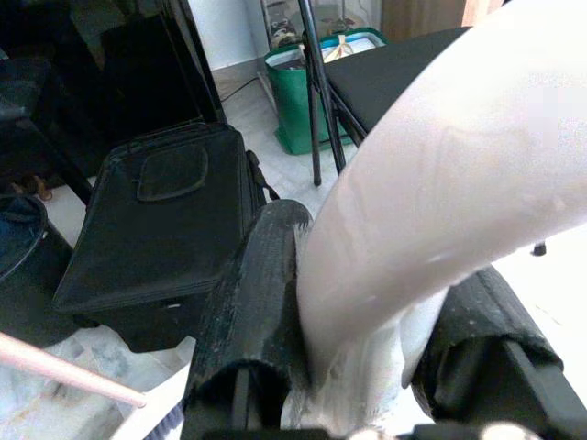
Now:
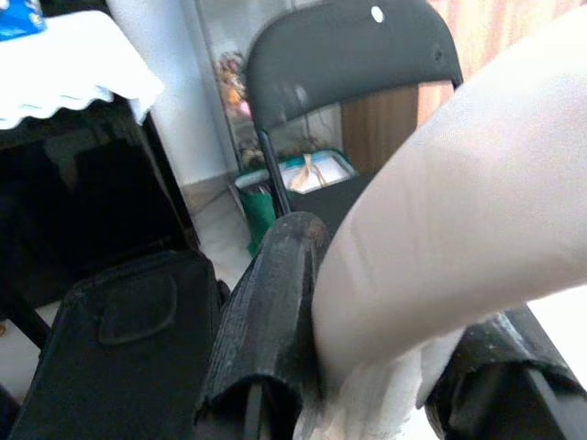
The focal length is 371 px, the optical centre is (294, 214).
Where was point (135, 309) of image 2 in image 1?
[169, 173]
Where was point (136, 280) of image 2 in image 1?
[168, 149]
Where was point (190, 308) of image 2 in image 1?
[220, 173]
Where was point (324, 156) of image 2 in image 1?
[359, 37]
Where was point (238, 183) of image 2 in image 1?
[268, 62]
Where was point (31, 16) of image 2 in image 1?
out of view
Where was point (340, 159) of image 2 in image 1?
[376, 40]
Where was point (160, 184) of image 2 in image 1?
[190, 55]
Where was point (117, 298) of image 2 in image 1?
[152, 163]
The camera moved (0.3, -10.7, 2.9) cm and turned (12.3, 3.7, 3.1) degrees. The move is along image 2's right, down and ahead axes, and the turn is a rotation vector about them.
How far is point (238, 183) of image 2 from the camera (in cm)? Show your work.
In image 1: (268, 62)
Lens distortion: small
With the camera's turn undone = (268, 62) rotated by (-12.3, -3.7, -3.1) degrees = (240, 150)
Parallax in y = 150 - 183 = -33 px
Pixels from centre = 150 - 214 = -64 px
Depth = (focal length · move down - pixels from centre · move ahead) / parallax = (371 · (-10.7) - (-64) · 2.9) / (-33) = (-3969.7 - (-185.6)) / (-33) = -3784.1 / (-33) = 114.7 cm
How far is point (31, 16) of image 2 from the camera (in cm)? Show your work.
In image 1: out of view, so can't triangulate
Depth ≈ 65.2 cm
